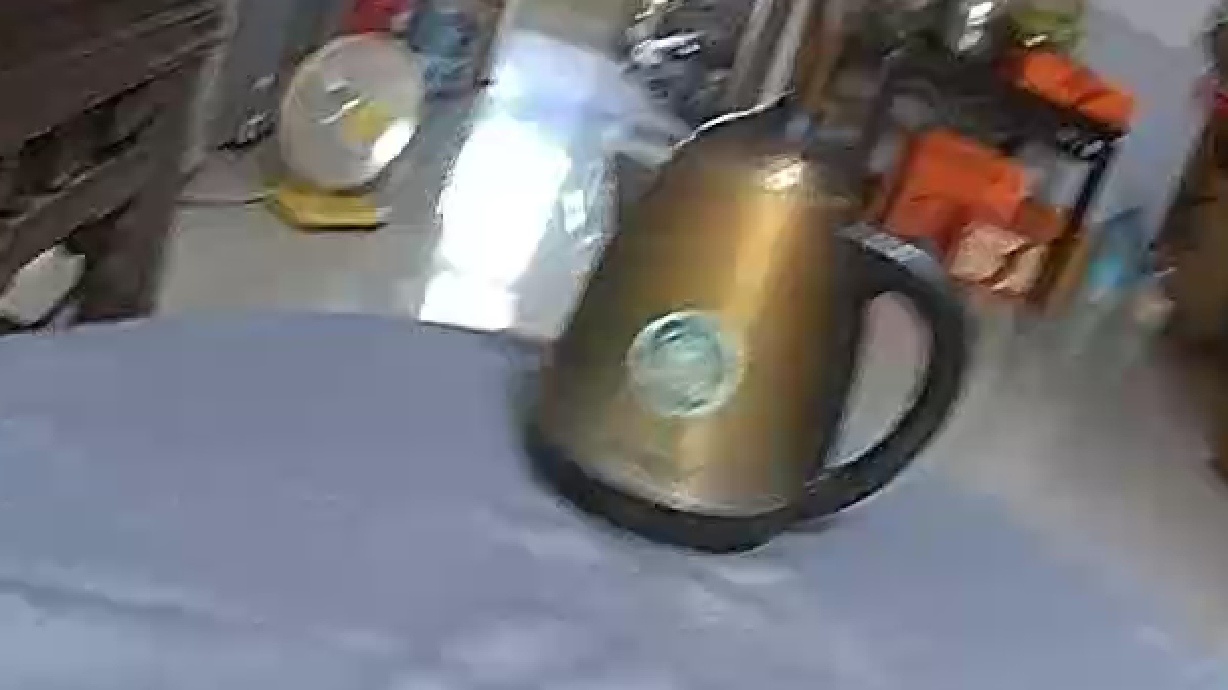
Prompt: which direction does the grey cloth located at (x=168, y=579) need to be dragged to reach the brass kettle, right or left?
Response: right

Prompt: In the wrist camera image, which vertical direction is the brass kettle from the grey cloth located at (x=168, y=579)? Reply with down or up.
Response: up

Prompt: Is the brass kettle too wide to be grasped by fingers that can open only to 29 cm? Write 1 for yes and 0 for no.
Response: 0

